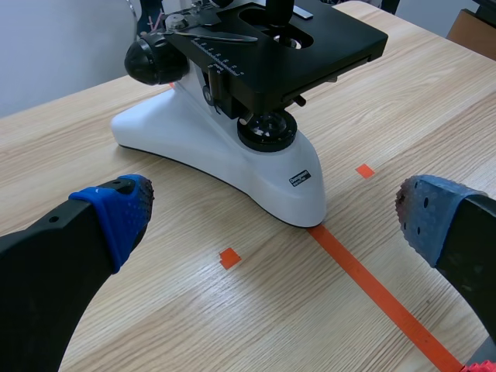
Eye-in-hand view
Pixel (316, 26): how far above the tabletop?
18.6 centimetres.
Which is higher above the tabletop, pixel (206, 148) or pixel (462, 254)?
Pixel (462, 254).
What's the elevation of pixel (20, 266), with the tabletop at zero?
24.2 centimetres.
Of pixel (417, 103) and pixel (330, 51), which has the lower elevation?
Pixel (417, 103).
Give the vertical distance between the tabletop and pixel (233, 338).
0.0 centimetres.
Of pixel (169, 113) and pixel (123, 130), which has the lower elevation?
Pixel (123, 130).
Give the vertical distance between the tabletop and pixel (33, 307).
23.3 centimetres.
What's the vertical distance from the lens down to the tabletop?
30.2 centimetres.
